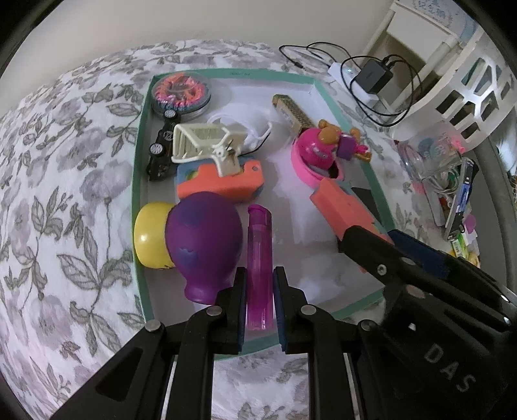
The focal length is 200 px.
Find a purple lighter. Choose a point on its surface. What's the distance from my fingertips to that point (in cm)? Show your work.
Where the fingertips would meet: pixel (257, 273), depth ~ 13.1 cm
Purple lighter: pixel (259, 228), depth ~ 12.8 cm
Forward = object depth - fingertip depth = 12.8 - 13.1 = -0.3 cm
Right of the fingertips ~ 0.1 cm
Down from the fingertips ~ -3.1 cm
Distance = sqrt(forward**2 + right**2 + down**2) = sqrt((-0.3)**2 + 0.1**2 + (-3.1)**2) = 3.1 cm
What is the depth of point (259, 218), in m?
0.131
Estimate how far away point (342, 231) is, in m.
0.123
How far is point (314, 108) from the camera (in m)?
0.247
